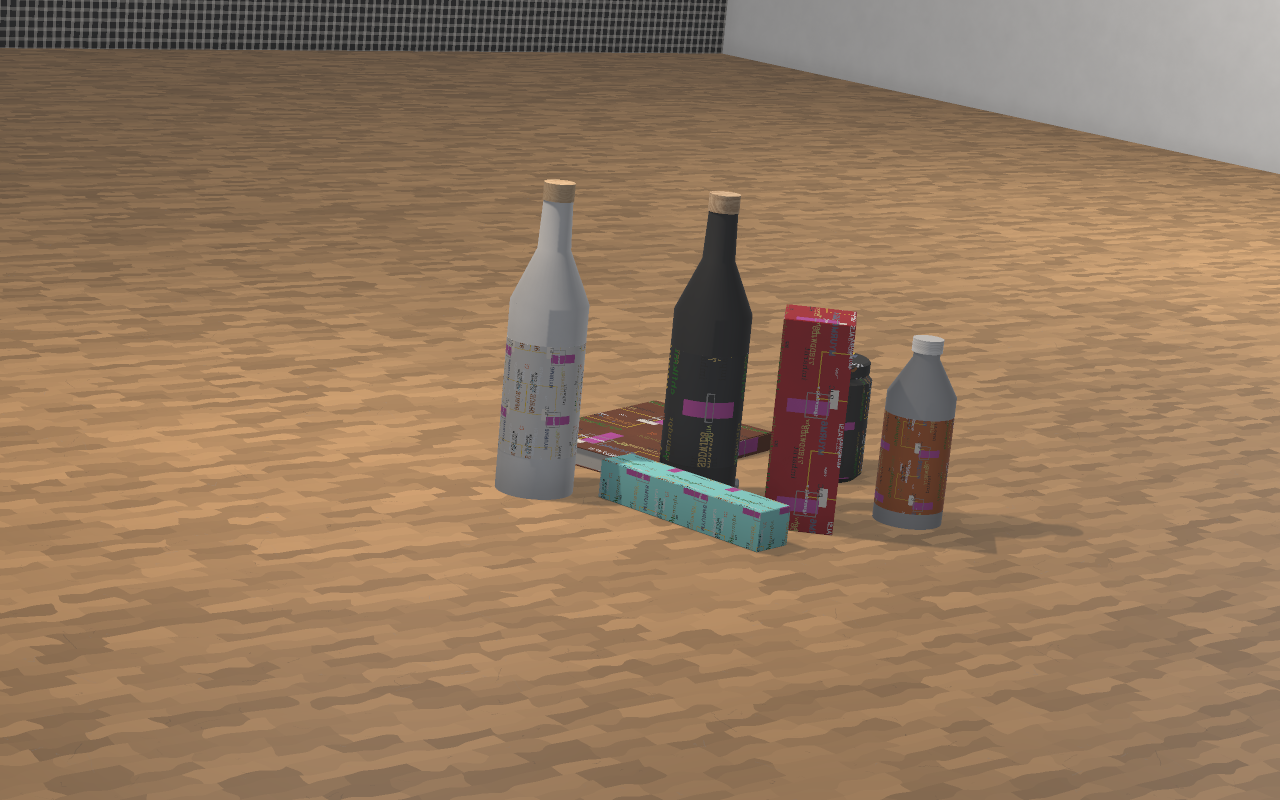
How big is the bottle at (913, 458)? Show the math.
Actual size: about 18.8 cm
Endpoints: (905, 528), (929, 335)
Size in pixels = sqrt((929 - 905)^2 + (528 - 335)^2) = 194 px
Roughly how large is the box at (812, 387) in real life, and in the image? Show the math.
Actual size: about 21.3 cm
Endpoints: (796, 531), (821, 308)
Size in pixels = sqrt((821 - 796)^2 + (531 - 308)^2) = 224 px
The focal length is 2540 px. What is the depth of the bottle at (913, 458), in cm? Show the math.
Depth = focal length * actual size / size in pixels = 2540 * 18.8 / 194 = 246.1 cm
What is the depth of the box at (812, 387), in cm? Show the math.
Depth = focal length * actual size / size in pixels = 2540 * 21.3 / 224 = 241.5 cm
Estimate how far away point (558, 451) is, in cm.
242.4
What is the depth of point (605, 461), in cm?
244.5
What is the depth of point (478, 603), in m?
2.114
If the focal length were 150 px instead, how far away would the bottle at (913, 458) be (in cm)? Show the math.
Depth = focal length * actual size / size in pixels = 150 * 18.8 / 194 = 14.5 cm
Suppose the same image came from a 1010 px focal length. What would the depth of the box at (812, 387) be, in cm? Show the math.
Depth = focal length * actual size / size in pixels = 1010 * 21.3 / 224 = 96.0 cm
